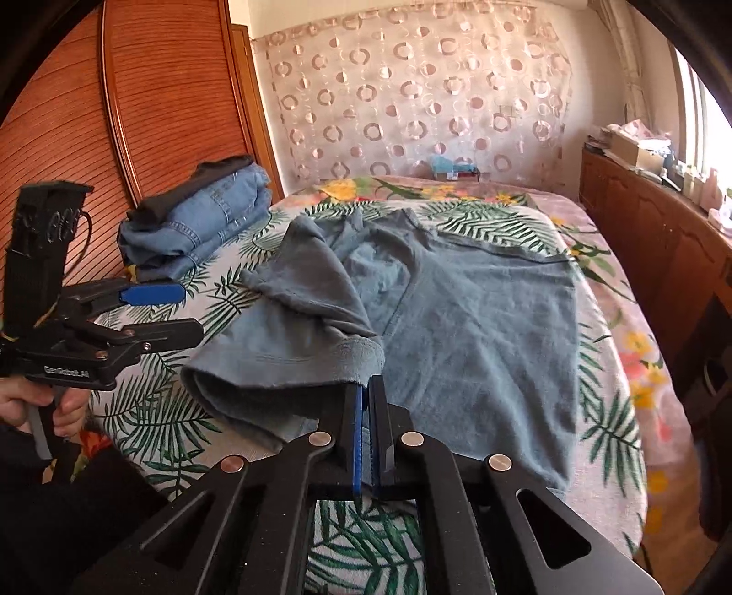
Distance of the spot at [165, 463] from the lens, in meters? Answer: 0.136 meters
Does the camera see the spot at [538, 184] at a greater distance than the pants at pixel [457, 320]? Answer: yes
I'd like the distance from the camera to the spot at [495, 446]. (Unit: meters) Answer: 0.122 meters
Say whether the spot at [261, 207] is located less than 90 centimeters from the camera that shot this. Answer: yes
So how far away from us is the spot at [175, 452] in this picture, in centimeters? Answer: 14.4 centimeters
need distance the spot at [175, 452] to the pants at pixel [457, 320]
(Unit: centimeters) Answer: 22.2 centimeters
